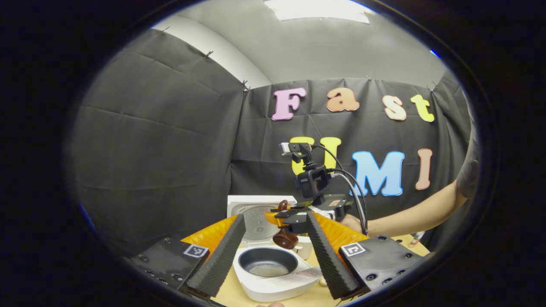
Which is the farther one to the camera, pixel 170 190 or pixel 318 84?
pixel 318 84

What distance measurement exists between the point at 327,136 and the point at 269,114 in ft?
1.781

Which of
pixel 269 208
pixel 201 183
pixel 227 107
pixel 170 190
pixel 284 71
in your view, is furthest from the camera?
pixel 284 71

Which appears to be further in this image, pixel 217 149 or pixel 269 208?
pixel 217 149

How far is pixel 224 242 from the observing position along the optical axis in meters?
0.083

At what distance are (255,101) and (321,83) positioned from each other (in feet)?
2.140

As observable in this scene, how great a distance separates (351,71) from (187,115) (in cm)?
288.2

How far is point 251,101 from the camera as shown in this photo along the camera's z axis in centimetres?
126.5

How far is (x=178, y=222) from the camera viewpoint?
64.0 centimetres

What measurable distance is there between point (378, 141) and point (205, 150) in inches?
47.31

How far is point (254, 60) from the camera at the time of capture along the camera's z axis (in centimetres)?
227.8

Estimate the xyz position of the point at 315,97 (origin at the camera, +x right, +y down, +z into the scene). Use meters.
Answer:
(0.357, -0.530, 1.020)

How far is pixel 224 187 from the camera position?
1024 millimetres

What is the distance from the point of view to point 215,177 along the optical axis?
965 millimetres

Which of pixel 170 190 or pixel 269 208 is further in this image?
pixel 170 190

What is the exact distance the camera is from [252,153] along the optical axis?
108.6cm

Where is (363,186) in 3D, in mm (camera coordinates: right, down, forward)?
(566, 231, 700)

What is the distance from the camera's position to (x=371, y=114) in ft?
2.514

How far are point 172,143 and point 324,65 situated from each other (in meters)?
2.859

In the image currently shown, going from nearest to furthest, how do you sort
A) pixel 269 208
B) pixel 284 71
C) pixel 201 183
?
1. pixel 269 208
2. pixel 201 183
3. pixel 284 71

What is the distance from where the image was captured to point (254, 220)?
42.6cm

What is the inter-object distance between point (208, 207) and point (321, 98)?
4.304ft

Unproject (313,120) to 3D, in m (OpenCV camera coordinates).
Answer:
(0.305, -0.282, 0.982)
